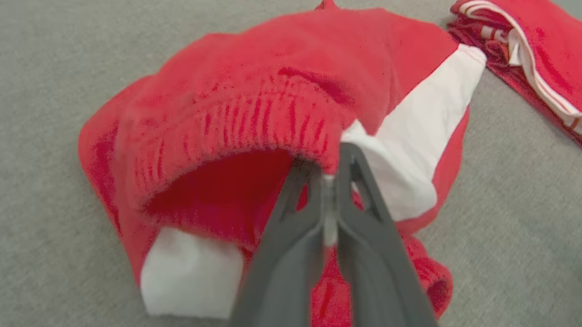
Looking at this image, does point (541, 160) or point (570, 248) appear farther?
point (541, 160)

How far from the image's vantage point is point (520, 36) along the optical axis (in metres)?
0.325

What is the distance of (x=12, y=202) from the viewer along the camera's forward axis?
0.663ft

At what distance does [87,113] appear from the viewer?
23.5 centimetres

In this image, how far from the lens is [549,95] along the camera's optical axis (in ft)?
1.048

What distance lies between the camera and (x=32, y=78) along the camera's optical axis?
0.801 feet

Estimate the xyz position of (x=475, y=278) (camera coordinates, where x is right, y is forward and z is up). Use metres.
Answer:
(0.100, 0.229, -0.063)

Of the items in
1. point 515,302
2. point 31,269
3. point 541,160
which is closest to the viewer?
point 31,269

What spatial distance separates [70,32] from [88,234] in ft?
0.460

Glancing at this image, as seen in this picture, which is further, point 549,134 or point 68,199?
point 549,134

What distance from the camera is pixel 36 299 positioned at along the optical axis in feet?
0.598

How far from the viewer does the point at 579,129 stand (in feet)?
1.021

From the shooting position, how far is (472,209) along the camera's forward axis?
254 mm

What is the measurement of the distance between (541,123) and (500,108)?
38 mm

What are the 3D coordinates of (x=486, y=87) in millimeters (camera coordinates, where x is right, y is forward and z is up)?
(159, 328, 62)

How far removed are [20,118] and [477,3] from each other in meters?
0.326
